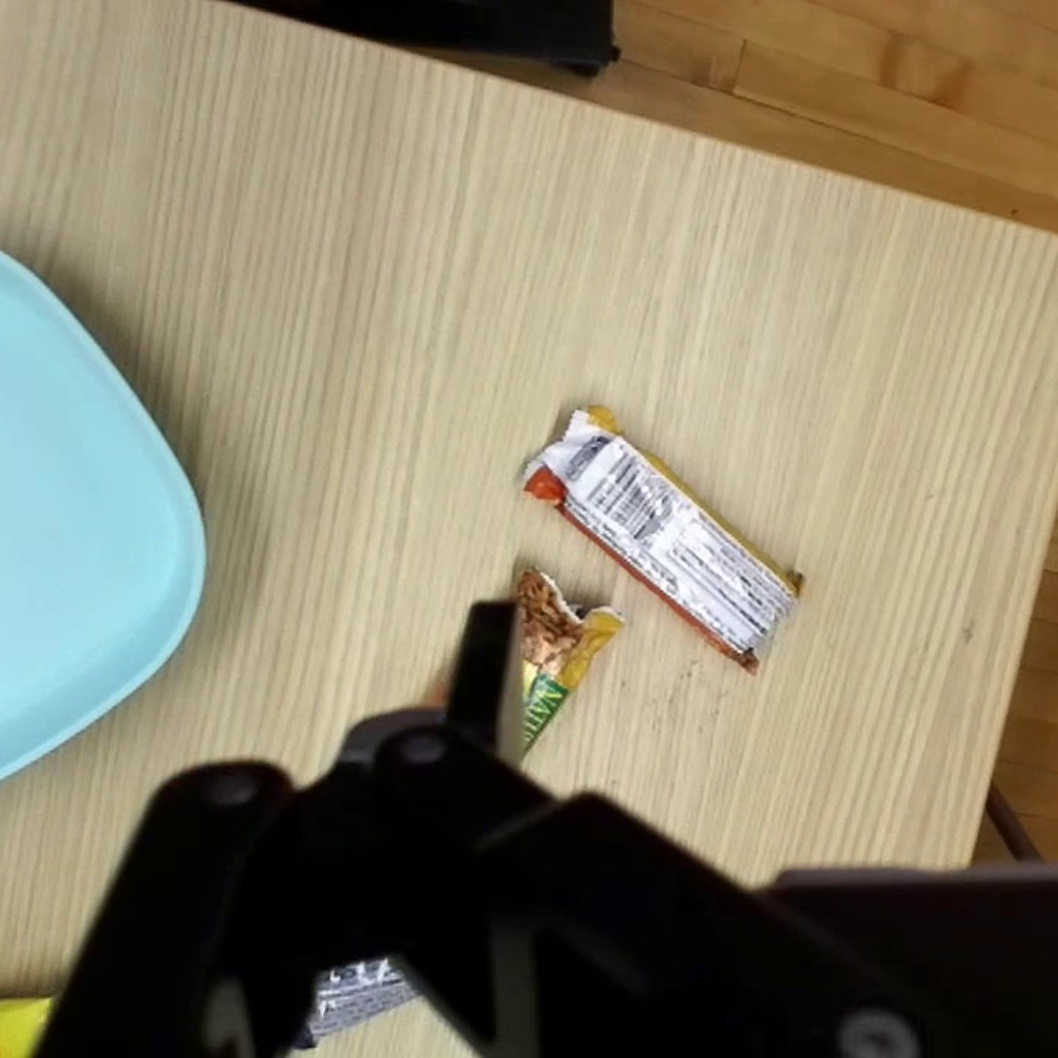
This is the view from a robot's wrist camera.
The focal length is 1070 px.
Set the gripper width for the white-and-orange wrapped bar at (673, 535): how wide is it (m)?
Around 0.038 m.

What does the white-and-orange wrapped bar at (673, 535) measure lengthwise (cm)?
Around 11.6 cm.

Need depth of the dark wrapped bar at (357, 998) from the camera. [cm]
Around 42.8 cm.

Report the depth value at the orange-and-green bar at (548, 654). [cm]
Around 41.5 cm.

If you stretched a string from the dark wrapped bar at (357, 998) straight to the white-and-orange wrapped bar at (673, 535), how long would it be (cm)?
Around 22.4 cm.

